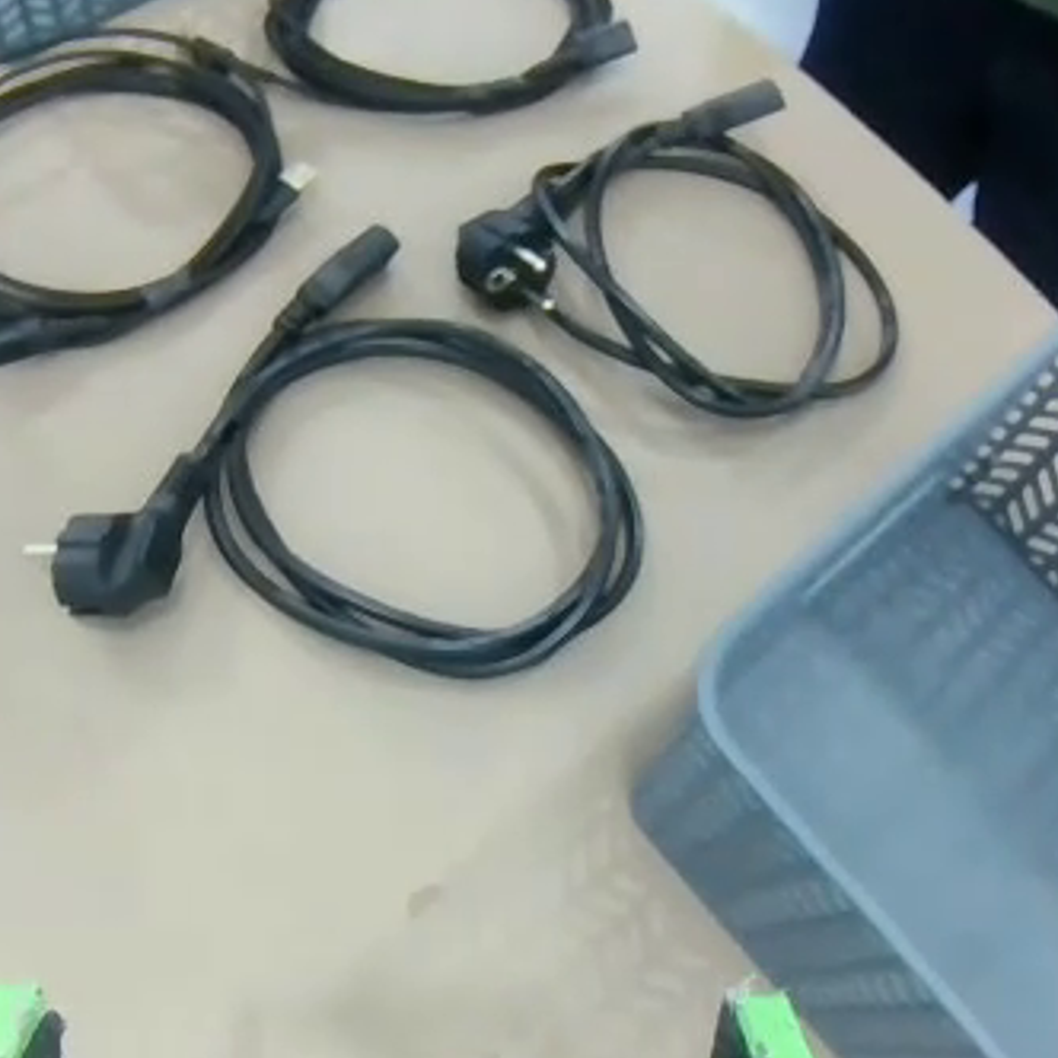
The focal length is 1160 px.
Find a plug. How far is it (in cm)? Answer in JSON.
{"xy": [116, 562], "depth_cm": 37.8}
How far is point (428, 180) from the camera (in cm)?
47.4
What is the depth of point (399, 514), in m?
0.43
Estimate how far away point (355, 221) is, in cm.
46.4
